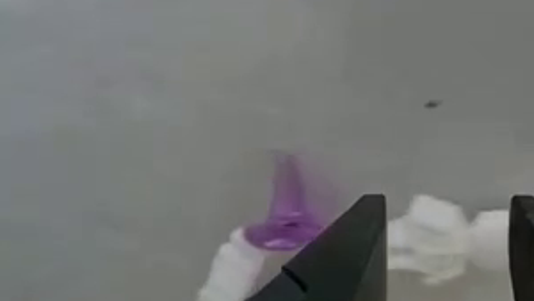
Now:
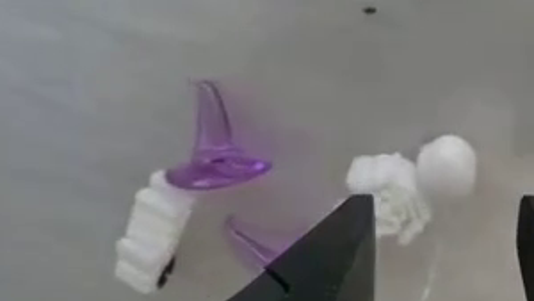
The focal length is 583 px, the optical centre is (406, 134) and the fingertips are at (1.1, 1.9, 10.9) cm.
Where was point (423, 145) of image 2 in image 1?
[482, 211]
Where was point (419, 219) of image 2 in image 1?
[458, 263]
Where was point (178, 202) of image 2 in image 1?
[253, 258]
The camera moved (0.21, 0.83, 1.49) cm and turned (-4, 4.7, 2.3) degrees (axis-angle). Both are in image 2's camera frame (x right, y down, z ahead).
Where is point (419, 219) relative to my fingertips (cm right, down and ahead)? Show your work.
In image 1: (458, 263)
Lens distortion: small
Corrected for the turn = (458, 263) rotated by (4, -4.7, -2.3) degrees = (414, 219)
Disparity in x = 414 - 419 = -5 px, too small to triangulate
Estimated depth ≈ 13.2 cm
Right of the camera = (x - centre x) * depth / focal length = (419 - 406) * 13.2 / 583 = 0.3 cm
Down from the camera = (y - centre y) * depth / focal length = (219 - 134) * 13.2 / 583 = 1.9 cm
From the fingertips = (right, down, depth) - fingertips = (0.3, 1.9, 13.2) - (1.1, 1.9, 10.9) = (-0.8, 0.0, 2.3) cm
Between the fingers? no
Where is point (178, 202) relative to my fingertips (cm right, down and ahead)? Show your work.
In image 1: (253, 258)
Lens distortion: small
Corrected for the turn = (253, 258) rotated by (4, -4.7, -2.3) degrees = (207, 226)
Disparity in x = 207 - 178 = 29 px
Pixels from centre = 207 - 406 = -199 px
Depth = (focal length * move right - pixels from centre * move ahead) / disparity = (583 * 0.21 - (-199) * 1.49) / 29 = (122.43 - (-296.51)) / 29 = 418.94 / 29 = 14.4 cm
Right of the camera = (x - centre x) * depth / focal length = (178 - 406) * 14.4 / 583 = -5.6 cm
Down from the camera = (y - centre y) * depth / focal length = (202 - 134) * 14.4 / 583 = 1.7 cm
From the fingertips = (right, down, depth) - fingertips = (-5.6, 1.7, 14.4) - (1.1, 1.9, 10.9) = (-6.7, -0.2, 3.5) cm
Between the fingers? no
